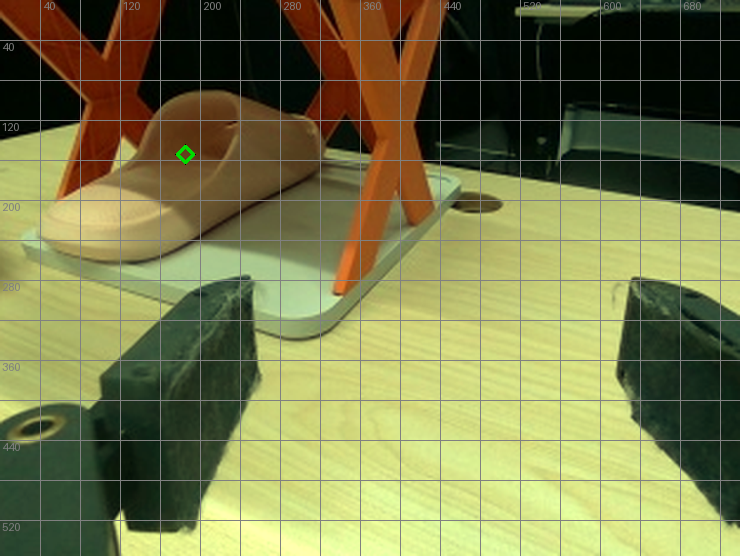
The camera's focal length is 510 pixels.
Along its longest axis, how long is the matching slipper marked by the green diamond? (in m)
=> Somewhere around 0.196 m.
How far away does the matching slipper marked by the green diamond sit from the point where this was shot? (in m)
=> The matching slipper marked by the green diamond sits about 0.411 m away.
